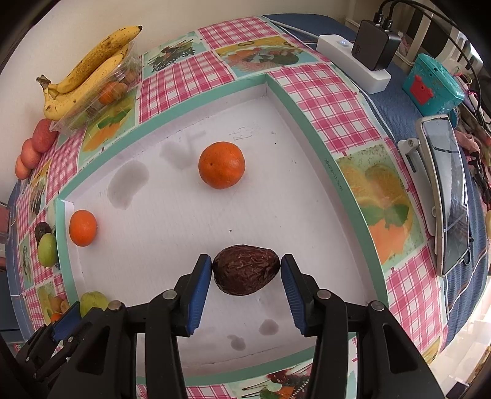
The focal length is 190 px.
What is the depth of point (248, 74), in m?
0.174
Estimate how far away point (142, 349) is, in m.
0.133
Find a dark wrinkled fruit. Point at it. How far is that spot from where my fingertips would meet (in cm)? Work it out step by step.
Where the fingertips would meet: at (246, 263), depth ~ 12.9 cm
Dark wrinkled fruit: at (242, 269), depth ~ 10.9 cm
Forward = object depth - fingertip depth = 10.9 - 12.9 = -2.0 cm
Right of the fingertips ~ -0.2 cm
Down from the fingertips ~ -0.2 cm
Straight-line distance = sqrt(forward**2 + right**2 + down**2) = sqrt((-2.0)**2 + (-0.2)**2 + (-0.2)**2) = 2.0 cm
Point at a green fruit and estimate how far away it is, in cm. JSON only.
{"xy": [99, 300], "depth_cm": 12.9}
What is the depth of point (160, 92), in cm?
18.8
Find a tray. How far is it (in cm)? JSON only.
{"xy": [157, 215], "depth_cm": 15.6}
